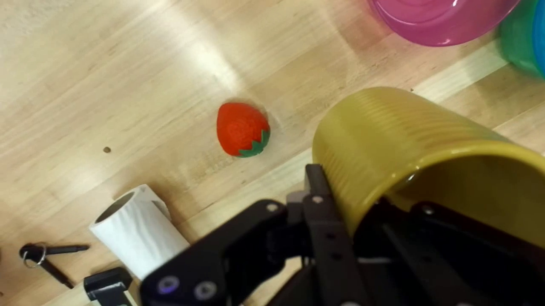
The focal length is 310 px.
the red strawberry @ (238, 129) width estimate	4.5 centimeters
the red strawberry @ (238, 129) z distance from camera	25.1 centimeters
